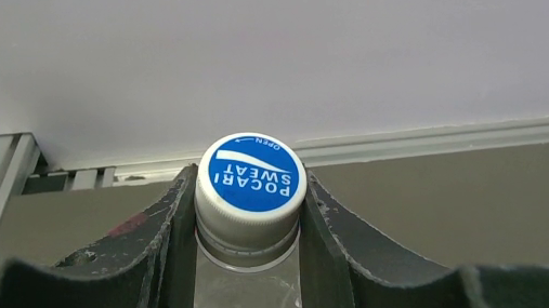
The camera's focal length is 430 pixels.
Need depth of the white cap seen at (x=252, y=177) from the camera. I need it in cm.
~11.4 cm
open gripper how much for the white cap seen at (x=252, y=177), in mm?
~28 mm
